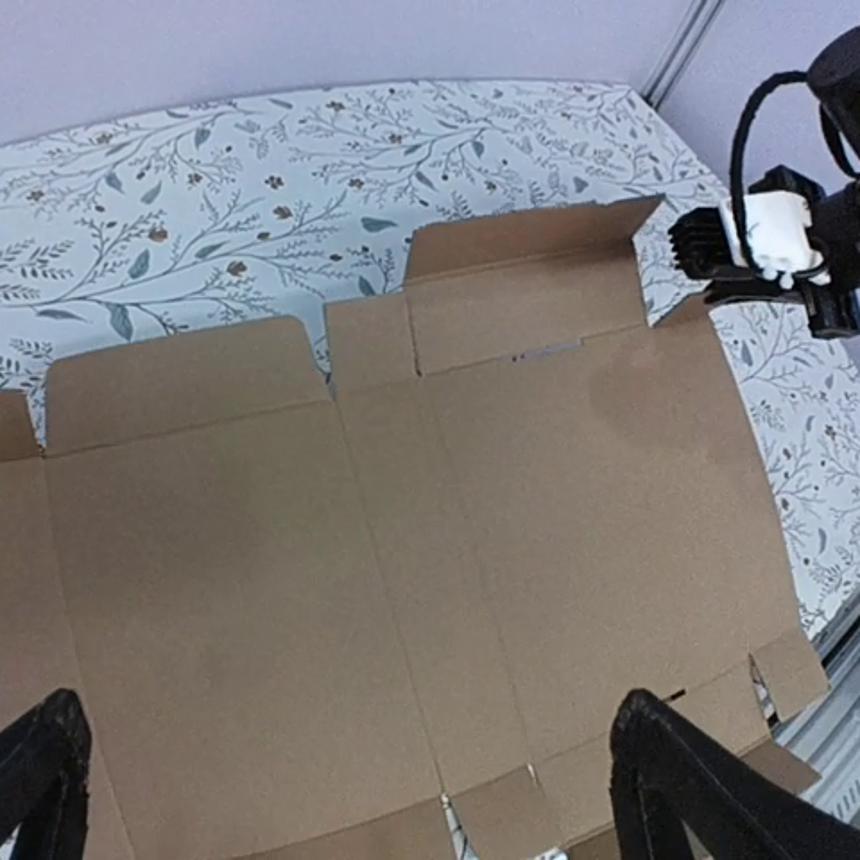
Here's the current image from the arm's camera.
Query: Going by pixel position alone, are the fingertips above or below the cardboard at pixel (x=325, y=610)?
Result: below
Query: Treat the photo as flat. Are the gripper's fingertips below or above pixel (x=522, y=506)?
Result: below
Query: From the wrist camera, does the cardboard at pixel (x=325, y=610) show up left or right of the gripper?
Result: left
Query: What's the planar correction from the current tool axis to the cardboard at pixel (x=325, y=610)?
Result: left 1.4 centimetres, down 14.1 centimetres
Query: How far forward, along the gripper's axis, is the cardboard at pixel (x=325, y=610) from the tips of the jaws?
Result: 18.6 centimetres
